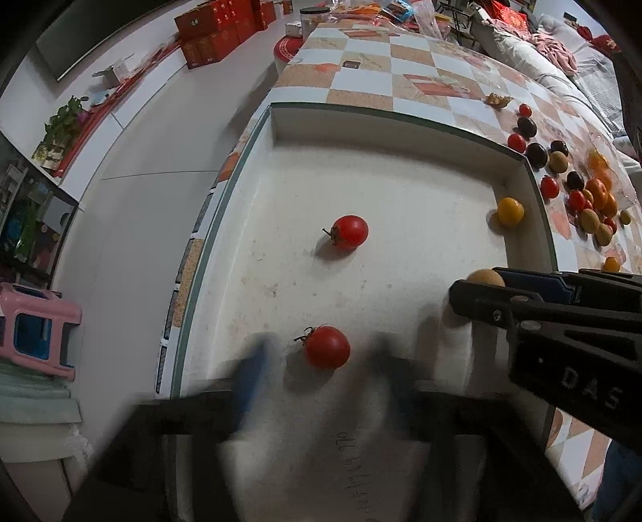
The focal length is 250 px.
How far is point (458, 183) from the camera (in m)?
0.161
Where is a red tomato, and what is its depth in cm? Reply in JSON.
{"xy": [326, 347], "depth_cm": 11.1}
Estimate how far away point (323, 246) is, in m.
0.147
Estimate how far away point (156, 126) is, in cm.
102.3
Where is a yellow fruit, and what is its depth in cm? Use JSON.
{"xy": [510, 211], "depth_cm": 13.5}
